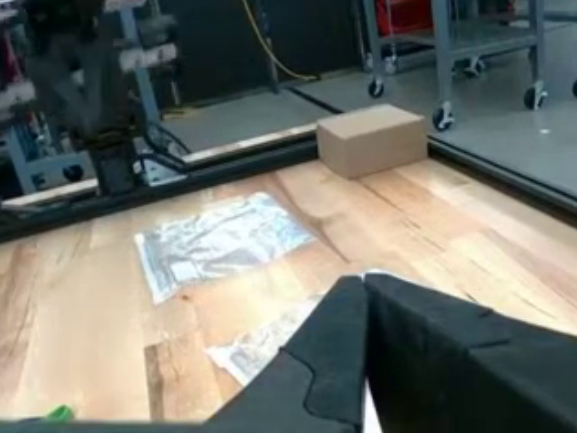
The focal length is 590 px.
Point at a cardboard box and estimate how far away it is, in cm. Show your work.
Location: (373, 139)
Edges: (321, 153), (422, 127)
Apparent span = √((422 - 321)² + (153 - 127)²) = 104 px
True span ≈ 12.7 cm
Depth = focal length · true span / apparent span = 590 · 12.7 / 104 = 72.0 cm
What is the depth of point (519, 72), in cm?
411.2
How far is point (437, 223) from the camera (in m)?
0.546
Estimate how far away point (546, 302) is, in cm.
40.5
